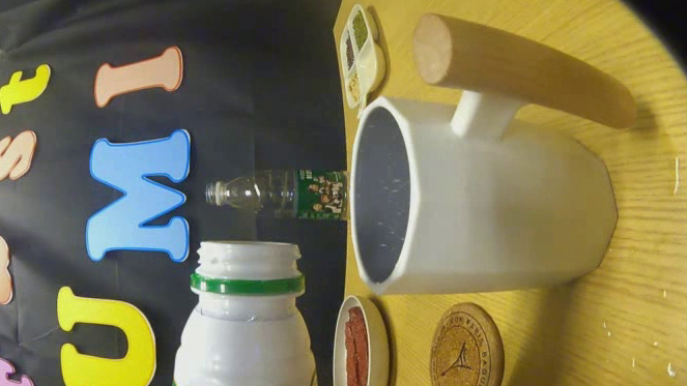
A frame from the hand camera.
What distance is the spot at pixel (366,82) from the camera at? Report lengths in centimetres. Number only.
44.7

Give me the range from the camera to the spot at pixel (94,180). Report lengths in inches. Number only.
25.4

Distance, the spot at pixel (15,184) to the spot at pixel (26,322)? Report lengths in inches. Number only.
17.7

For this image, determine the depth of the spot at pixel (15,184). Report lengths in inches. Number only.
23.8

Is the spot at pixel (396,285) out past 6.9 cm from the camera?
Yes

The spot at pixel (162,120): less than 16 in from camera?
No

